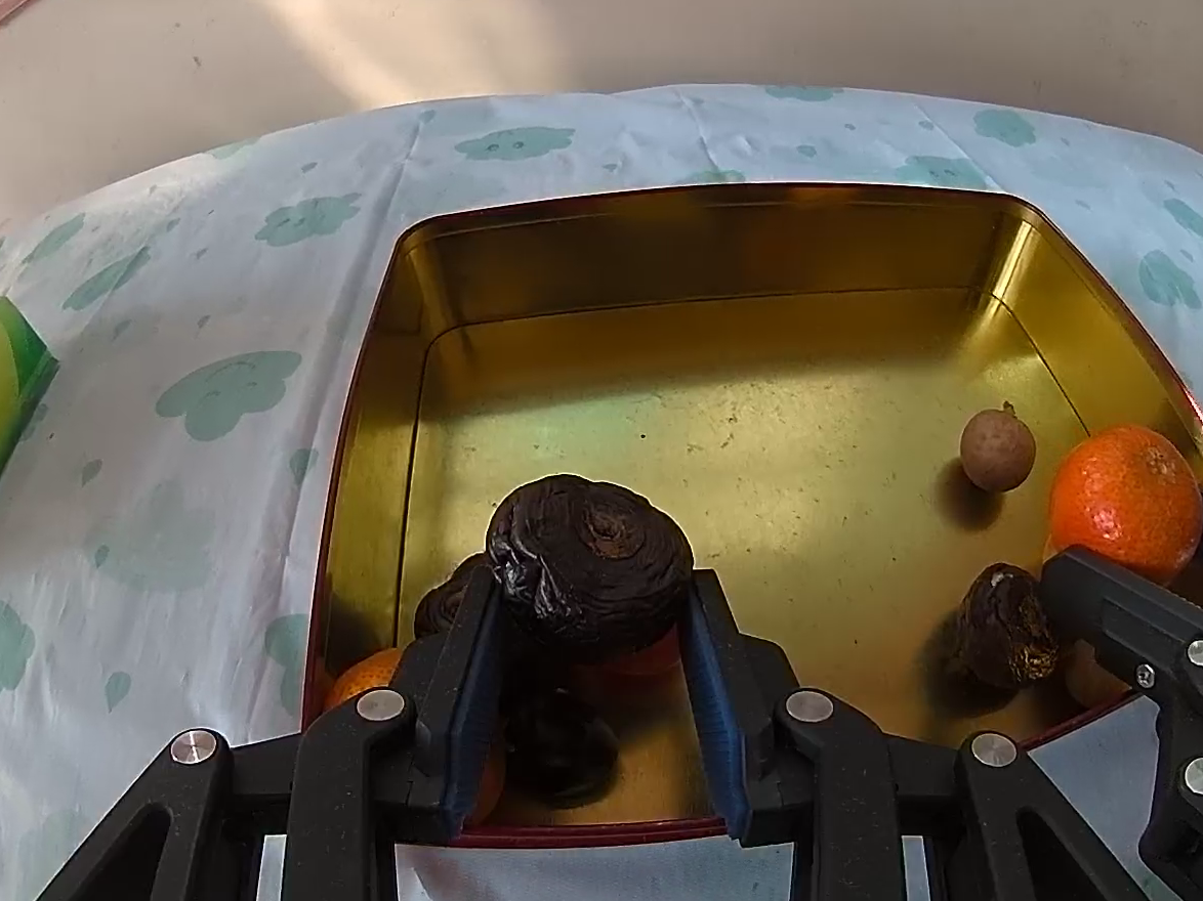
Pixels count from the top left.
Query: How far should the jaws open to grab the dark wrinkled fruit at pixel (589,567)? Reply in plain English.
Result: The width of the dark wrinkled fruit at pixel (589,567) is 3.5 cm.
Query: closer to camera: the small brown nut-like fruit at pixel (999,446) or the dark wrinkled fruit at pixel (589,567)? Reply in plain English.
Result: Of the small brown nut-like fruit at pixel (999,446) and the dark wrinkled fruit at pixel (589,567), the shallower in depth is the dark wrinkled fruit.
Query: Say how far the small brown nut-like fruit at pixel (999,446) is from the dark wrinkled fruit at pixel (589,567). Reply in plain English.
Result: The small brown nut-like fruit at pixel (999,446) and the dark wrinkled fruit at pixel (589,567) are 13.3 cm apart.
